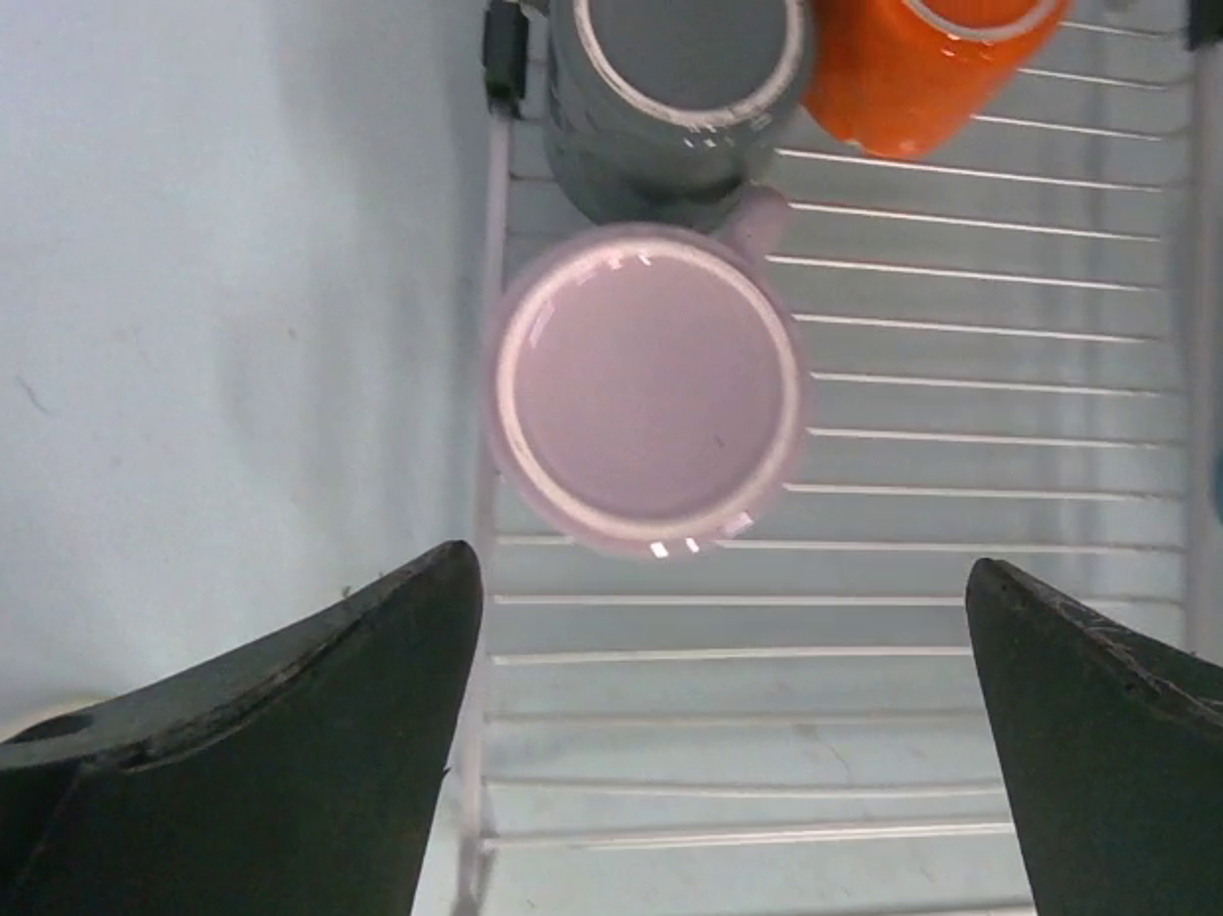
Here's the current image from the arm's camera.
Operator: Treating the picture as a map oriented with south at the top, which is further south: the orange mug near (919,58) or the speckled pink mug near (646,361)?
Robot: The orange mug
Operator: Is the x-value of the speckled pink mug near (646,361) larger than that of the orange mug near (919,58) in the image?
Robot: No
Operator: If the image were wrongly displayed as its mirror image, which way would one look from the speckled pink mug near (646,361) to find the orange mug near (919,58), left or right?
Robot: Left
